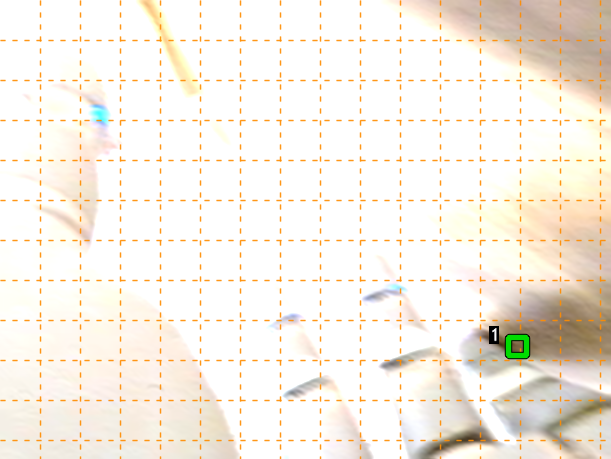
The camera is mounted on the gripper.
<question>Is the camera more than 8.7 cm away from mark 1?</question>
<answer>Yes.</answer>
